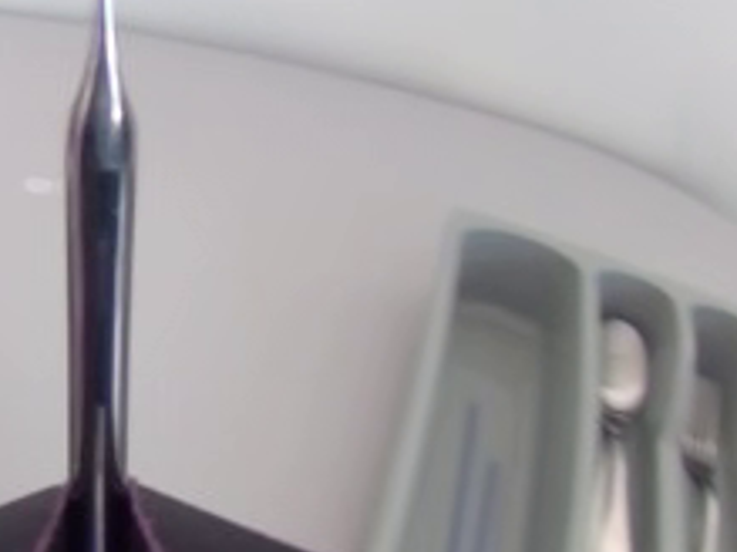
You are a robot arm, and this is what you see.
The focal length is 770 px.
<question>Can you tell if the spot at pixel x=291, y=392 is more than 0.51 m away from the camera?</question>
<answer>no</answer>
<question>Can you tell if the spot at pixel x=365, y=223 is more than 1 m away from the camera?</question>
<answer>no</answer>
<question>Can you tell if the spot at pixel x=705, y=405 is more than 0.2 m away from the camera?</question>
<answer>yes</answer>
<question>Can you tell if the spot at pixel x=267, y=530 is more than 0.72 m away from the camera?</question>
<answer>no</answer>
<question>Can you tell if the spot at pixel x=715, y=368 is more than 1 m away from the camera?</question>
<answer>no</answer>
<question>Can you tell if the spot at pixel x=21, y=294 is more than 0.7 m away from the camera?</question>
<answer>no</answer>
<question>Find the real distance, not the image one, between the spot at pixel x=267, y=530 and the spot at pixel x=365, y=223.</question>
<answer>Roughly 0.242 m.</answer>
